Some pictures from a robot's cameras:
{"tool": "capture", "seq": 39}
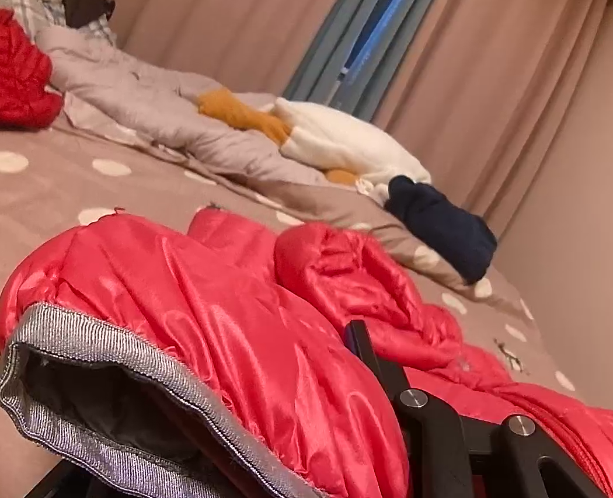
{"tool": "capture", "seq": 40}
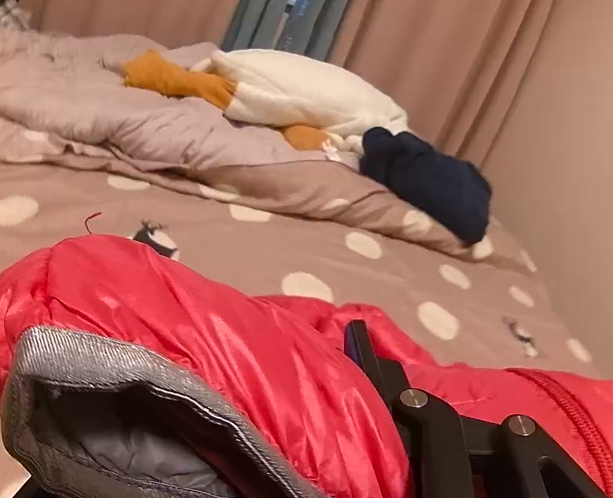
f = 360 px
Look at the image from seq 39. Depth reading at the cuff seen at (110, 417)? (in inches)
The depth is 2.0in.

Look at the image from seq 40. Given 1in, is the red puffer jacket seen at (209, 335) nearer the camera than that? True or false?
False.

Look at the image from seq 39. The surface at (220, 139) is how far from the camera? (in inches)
It's 29.1in away.

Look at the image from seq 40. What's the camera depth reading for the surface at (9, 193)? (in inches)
Estimated at 14.1in.

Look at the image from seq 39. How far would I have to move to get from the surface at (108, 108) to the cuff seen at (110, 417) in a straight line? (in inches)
Approximately 34.3in.

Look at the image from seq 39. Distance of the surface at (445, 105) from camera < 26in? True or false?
False.

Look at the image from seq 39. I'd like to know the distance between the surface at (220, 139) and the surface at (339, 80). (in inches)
Somewhere around 37.6in.

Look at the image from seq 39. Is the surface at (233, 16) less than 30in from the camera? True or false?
False.

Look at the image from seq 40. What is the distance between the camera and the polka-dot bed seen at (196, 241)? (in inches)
17.9in, roughly.

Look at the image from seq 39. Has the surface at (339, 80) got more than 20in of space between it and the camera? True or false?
True.

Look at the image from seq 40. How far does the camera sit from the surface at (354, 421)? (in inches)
Estimated at 2.6in.

